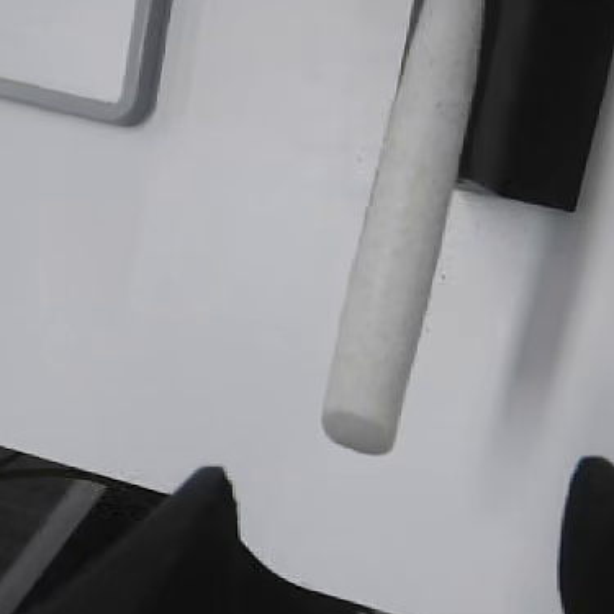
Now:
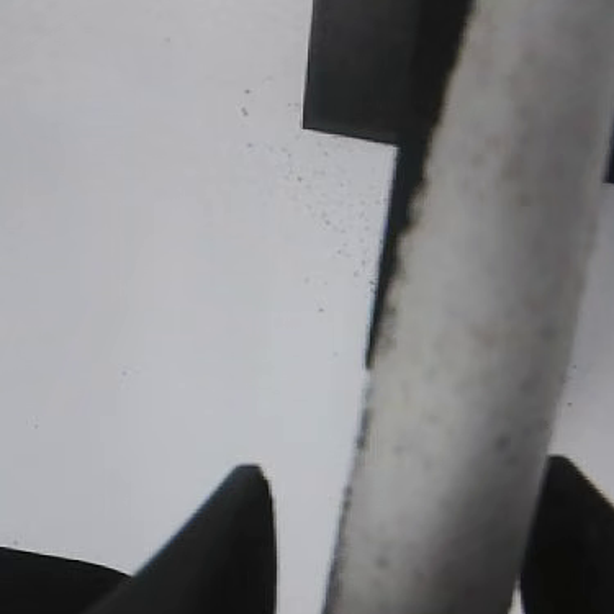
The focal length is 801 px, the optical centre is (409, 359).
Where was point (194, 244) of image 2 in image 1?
[303, 245]
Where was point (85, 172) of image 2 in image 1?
[246, 196]
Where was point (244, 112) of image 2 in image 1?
[347, 162]
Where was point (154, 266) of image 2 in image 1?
[276, 259]
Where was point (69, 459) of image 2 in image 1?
[191, 404]
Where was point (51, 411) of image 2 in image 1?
[188, 365]
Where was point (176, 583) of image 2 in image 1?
on the gripper
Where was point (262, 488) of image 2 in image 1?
on the gripper
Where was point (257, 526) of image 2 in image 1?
on the gripper
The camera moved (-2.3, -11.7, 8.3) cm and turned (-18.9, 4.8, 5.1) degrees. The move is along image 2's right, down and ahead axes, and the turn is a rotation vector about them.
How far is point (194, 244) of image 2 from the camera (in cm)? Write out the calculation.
Match in image 1: (303, 245)
Lens distortion: small
Corrected for the turn = (303, 245) rotated by (18.9, -4.8, -5.1) degrees = (194, -38)
Disparity in y = -38 − 244 = -282 px
Pixels from centre = -38 − 359 = -397 px
Depth = (focal length × move down − pixels from centre × move ahead) / disparity = (801 × (-11.7) − (-397) × 8.3) / (-282) = (-9371.7 − (-3295.1)) / (-282) = -6076.6 / (-282) = 21.5 cm
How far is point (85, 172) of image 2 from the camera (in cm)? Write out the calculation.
Match in image 1: (246, 196)
Lens distortion: small
Corrected for the turn = (246, 196) rotated by (18.9, -4.8, -5.1) degrees = (118, -97)
Disparity in y = -97 − 172 = -269 px
Pixels from centre = -97 − 359 = -456 px
Depth = (focal length × move down − pixels from centre × move ahead) / disparity = (801 × (-11.7) − (-456) × 8.3) / (-269) = (-9371.7 − (-3784.8)) / (-269) = -5586.9 / (-269) = 20.8 cm
